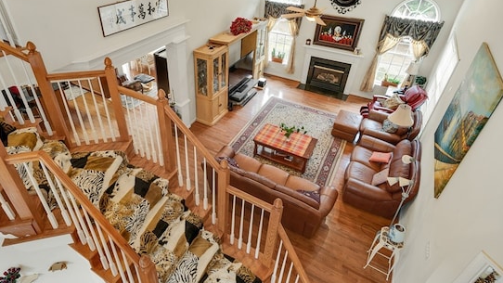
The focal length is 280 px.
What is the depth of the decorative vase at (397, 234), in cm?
349.0
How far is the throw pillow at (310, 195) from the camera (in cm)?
396.7
